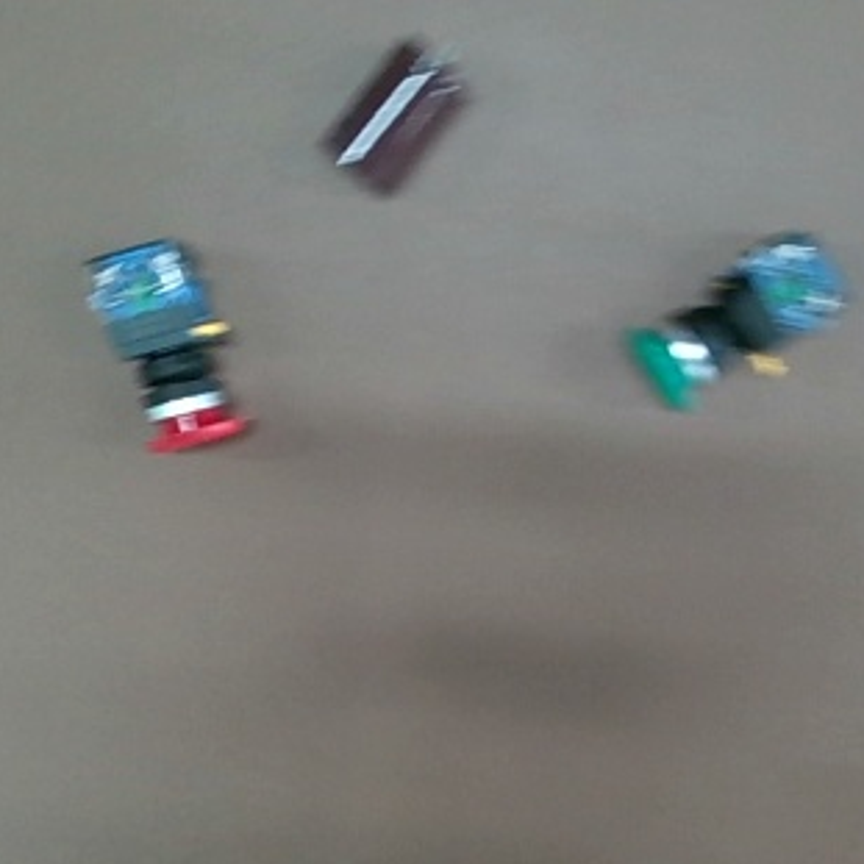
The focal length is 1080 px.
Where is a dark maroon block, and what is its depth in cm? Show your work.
Position in the image: (412, 98)
Opposite edges: (353, 174), (443, 57)
Size in pixels = √((443 - 353)² + (174 - 57)²) = 148 px
Actual size ≈ 5.4 cm
Depth = focal length · actual size / size in pixels = 1080 · 5.4 / 148 = 39.4 cm
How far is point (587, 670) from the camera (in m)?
0.470
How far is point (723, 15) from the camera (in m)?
0.407
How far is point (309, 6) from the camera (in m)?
0.409
